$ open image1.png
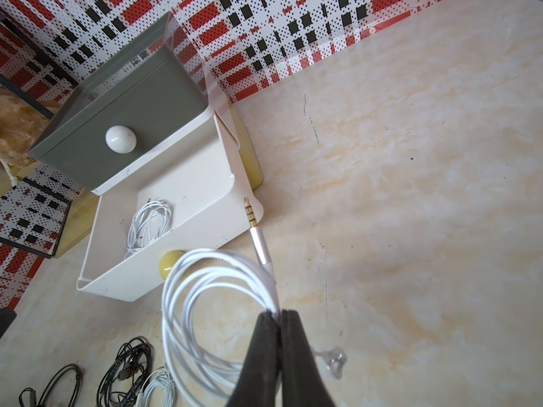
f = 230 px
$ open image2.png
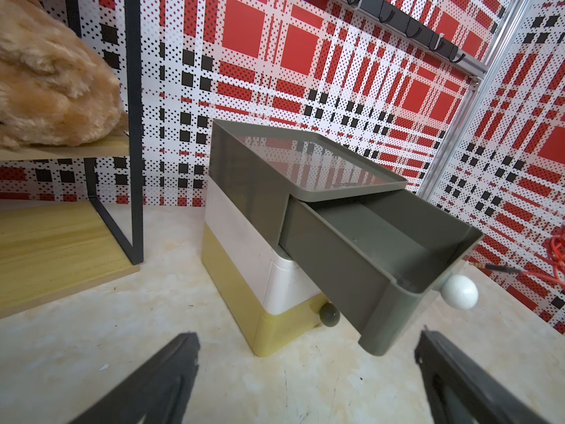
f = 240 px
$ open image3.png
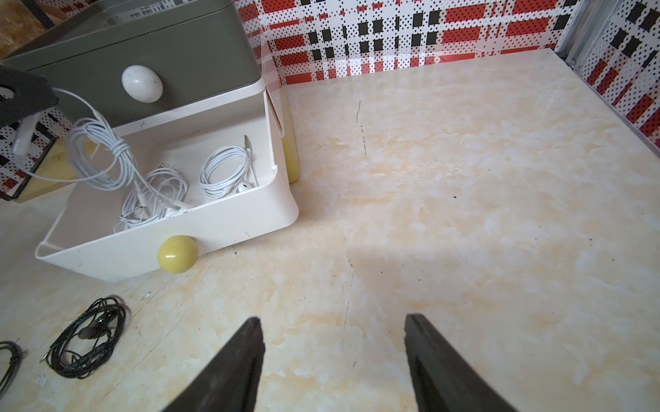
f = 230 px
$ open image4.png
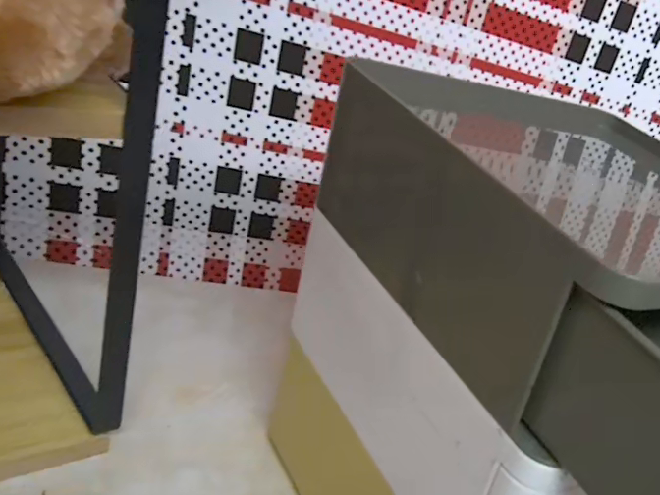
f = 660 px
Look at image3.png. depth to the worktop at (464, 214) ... 278 millimetres.
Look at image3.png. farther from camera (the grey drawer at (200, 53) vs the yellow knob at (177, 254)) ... The grey drawer.
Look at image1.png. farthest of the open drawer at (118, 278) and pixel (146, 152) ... Pixel (146, 152).
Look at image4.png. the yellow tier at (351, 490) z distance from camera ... 323 millimetres.
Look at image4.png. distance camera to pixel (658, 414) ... 171 millimetres.
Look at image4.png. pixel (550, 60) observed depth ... 555 millimetres.
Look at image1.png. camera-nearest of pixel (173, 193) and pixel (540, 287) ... Pixel (540, 287).
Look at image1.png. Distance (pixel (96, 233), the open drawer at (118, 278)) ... 85 millimetres.
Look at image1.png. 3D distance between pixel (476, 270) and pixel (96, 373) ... 489 millimetres.
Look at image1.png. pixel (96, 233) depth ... 287 millimetres.
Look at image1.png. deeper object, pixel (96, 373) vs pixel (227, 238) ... Pixel (96, 373).
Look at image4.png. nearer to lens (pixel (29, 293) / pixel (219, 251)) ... Pixel (29, 293).
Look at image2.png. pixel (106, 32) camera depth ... 399 millimetres.
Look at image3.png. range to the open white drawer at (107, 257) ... 192 millimetres.
